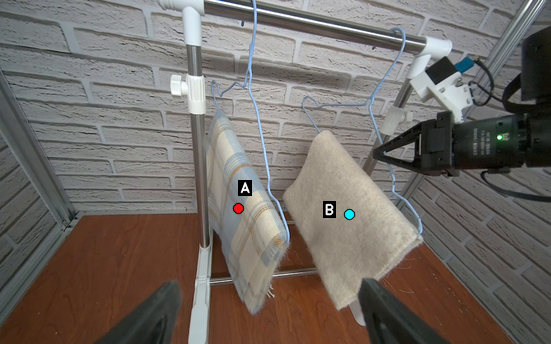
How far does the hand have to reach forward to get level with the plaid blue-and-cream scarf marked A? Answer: about 216 mm
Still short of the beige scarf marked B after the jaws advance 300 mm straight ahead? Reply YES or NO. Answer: NO
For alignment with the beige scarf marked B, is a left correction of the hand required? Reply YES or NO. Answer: NO
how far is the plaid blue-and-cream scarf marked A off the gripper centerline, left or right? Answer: 56 mm to the left
